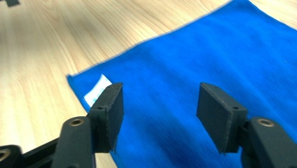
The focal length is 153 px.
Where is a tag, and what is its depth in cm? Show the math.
Position in the image: (96, 90)
Edges: (86, 102), (107, 78)
Span in pixels = √((107 - 86)² + (102 - 78)²) = 32 px
Actual span ≈ 3.5 cm
Distance = focal length × actual span / span in pixels = 153 × 3.5 / 32 = 16.7 cm
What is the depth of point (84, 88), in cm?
17.3
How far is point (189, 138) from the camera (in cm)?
13.7
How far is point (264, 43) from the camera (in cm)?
20.0
